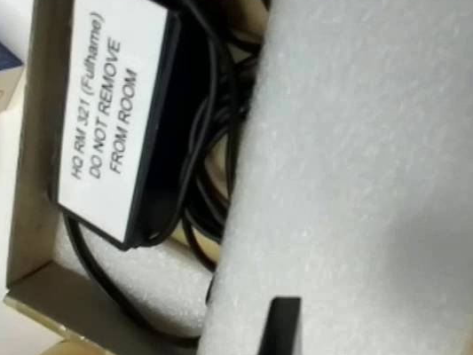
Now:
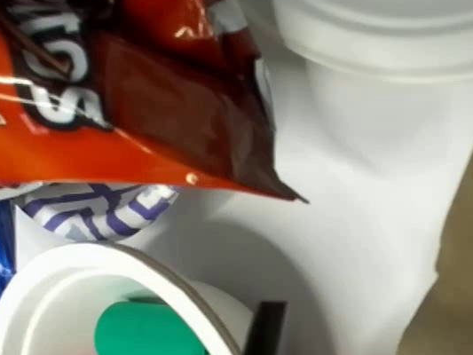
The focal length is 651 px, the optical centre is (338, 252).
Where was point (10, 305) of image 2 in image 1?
out of view
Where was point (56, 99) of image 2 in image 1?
out of view
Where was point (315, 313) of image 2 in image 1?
out of view
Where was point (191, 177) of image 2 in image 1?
out of view
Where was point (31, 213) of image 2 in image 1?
out of view
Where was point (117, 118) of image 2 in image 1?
out of view
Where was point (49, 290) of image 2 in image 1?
out of view
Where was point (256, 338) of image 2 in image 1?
on the gripper
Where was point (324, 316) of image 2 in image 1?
out of view
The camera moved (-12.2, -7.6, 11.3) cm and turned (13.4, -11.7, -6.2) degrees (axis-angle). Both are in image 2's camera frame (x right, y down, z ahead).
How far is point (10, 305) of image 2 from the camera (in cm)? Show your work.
In image 1: out of view, so can't triangulate
Estimated depth ≈ 25.8 cm
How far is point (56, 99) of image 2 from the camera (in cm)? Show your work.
In image 1: out of view, so can't triangulate
Estimated depth ≈ 16.1 cm
